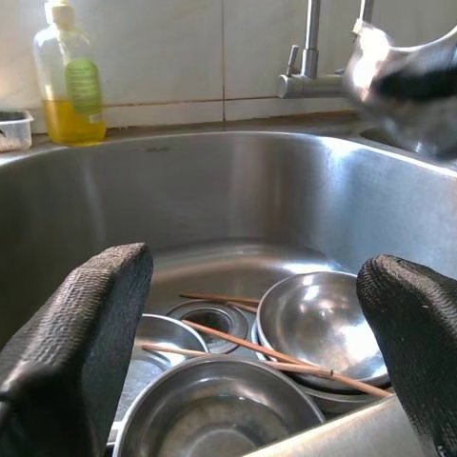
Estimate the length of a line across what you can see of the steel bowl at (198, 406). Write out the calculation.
True size ≈ 14.3 cm
Opposite edges: (132, 406), (315, 406)
Apparent size = 315 - 132 = 183 px
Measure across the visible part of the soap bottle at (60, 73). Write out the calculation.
True size ≈ 6.6 cm
Opposite edges: (38, 77), (96, 67)
Apparent size = sqrt((96 - 38)^2 + (77 - 67)^2) = 59 px
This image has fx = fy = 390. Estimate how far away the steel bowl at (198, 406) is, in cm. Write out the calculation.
Depth = focal length * true size / apparent size = 390 * 14.3 / 183 = 30.5 cm
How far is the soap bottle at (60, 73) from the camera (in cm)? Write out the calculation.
Depth = focal length * true size / apparent size = 390 * 6.6 / 59 = 43.6 cm
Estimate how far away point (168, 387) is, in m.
0.316
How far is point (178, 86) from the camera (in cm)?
54.8
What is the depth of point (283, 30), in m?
0.575
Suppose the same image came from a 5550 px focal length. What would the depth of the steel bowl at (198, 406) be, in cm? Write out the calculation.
Depth = focal length * true size / apparent size = 5550 * 14.3 / 183 = 433.7 cm
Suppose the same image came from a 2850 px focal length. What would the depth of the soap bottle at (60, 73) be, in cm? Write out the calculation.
Depth = focal length * true size / apparent size = 2850 * 6.6 / 59 = 318.8 cm
